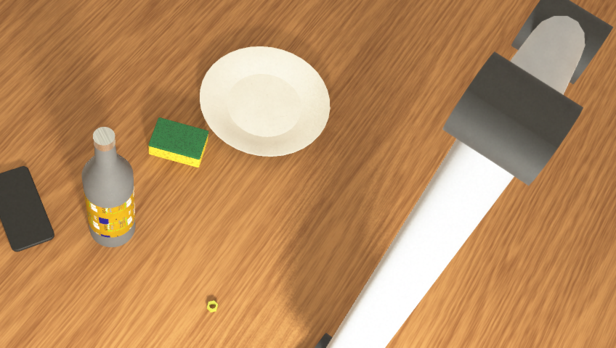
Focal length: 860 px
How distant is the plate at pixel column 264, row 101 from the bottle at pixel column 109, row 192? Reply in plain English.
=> A string stretched from the bottle at pixel column 109, row 192 to the plate at pixel column 264, row 101 would measure 0.44 metres.
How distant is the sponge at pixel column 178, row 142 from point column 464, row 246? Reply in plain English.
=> A string stretched from point column 464, row 246 to the sponge at pixel column 178, row 142 would measure 0.54 metres.
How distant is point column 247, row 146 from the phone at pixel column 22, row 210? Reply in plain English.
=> A string stretched from the phone at pixel column 22, row 210 to point column 247, row 146 would measure 0.40 metres.
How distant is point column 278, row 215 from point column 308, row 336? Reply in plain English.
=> A string stretched from point column 308, row 336 to point column 278, row 215 would measure 0.22 metres.
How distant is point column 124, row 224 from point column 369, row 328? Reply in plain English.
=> A string stretched from point column 369, row 328 to point column 124, row 224 would measure 0.49 metres.
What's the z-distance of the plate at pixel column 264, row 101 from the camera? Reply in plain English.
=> In camera coordinates, the plate at pixel column 264, row 101 has a depth of 1.62 metres.
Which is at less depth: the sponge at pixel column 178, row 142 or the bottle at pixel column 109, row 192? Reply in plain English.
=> Out of the sponge at pixel column 178, row 142 and the bottle at pixel column 109, row 192, closest to the camera is the bottle.
